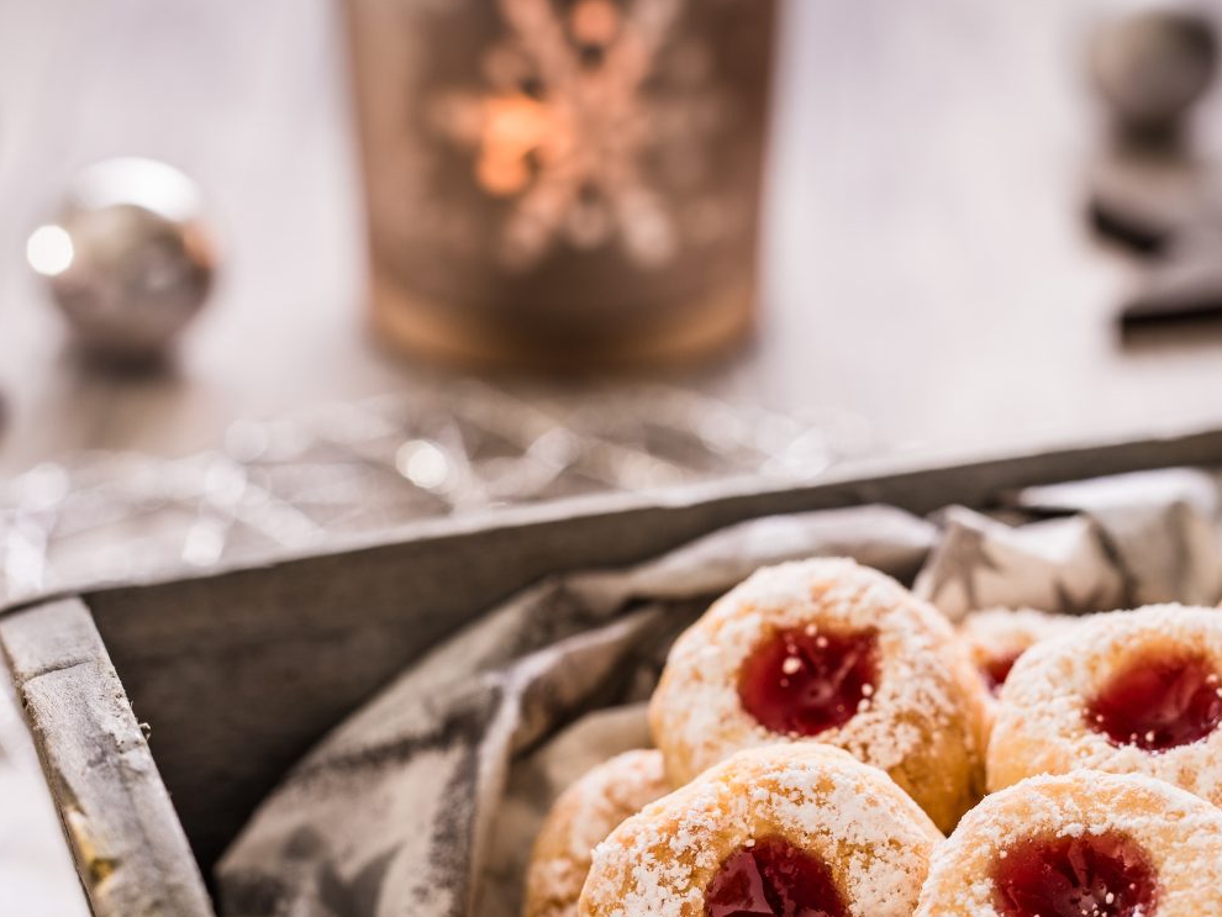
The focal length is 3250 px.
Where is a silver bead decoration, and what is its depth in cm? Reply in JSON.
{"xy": [127, 257], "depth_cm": 51.0}
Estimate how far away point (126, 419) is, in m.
0.522
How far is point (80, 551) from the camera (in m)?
0.487
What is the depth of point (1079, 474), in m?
0.399
